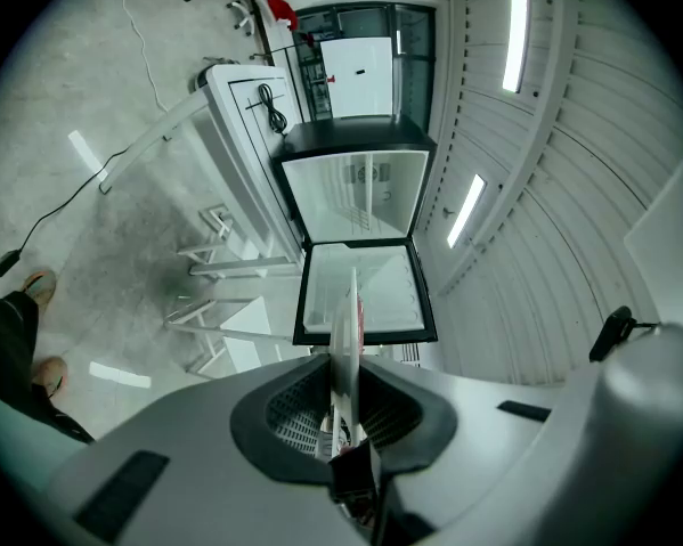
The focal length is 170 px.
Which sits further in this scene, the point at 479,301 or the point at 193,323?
the point at 479,301

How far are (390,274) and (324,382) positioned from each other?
0.56 m

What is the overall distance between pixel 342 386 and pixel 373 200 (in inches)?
32.38

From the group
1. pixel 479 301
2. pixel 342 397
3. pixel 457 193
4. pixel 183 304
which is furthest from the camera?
pixel 457 193

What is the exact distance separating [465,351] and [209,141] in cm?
384.1

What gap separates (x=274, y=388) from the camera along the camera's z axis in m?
0.07

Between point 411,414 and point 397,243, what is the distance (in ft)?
2.26

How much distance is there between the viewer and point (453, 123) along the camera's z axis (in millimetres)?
2128

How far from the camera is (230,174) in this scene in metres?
0.50

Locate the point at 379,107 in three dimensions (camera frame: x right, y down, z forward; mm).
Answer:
(629, -2721, 2133)

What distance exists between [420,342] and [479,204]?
2.67 m

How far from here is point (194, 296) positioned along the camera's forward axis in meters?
0.90

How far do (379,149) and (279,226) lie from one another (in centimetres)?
39.4

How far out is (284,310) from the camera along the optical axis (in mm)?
2171

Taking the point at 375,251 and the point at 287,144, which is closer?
the point at 287,144

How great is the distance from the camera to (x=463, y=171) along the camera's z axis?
228.7cm

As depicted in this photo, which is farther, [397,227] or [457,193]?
[457,193]

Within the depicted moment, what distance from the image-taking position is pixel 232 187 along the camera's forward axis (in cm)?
54.1

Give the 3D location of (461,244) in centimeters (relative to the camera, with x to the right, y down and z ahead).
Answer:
(212.3, -49.2, 268.8)

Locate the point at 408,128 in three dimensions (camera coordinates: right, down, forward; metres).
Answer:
(0.218, -0.465, 0.434)

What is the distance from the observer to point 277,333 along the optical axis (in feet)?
6.42

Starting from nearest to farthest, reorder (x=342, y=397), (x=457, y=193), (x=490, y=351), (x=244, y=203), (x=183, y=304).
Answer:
(x=342, y=397)
(x=244, y=203)
(x=183, y=304)
(x=490, y=351)
(x=457, y=193)

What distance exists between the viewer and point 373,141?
388 mm
